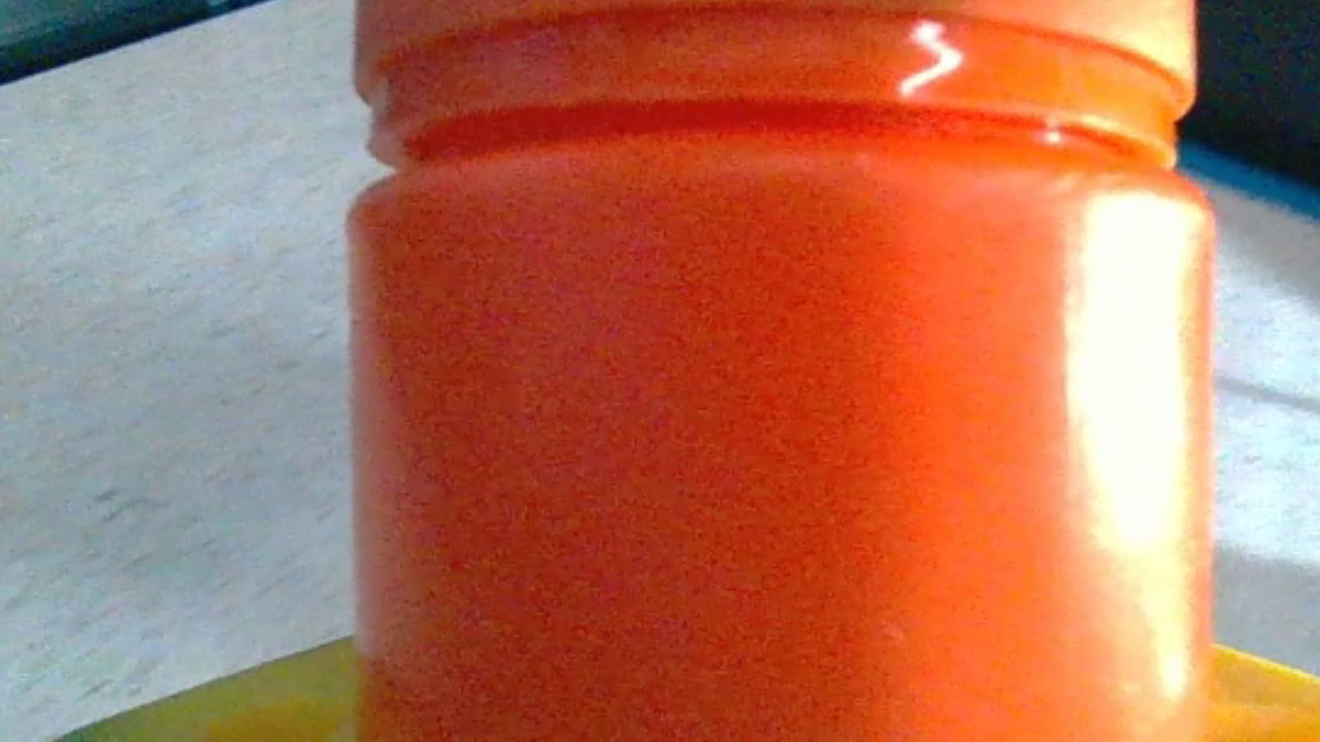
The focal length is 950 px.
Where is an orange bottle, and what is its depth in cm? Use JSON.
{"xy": [784, 264], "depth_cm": 4.4}
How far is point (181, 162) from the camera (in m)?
0.431
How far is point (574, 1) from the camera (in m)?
0.045
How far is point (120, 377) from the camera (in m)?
0.331
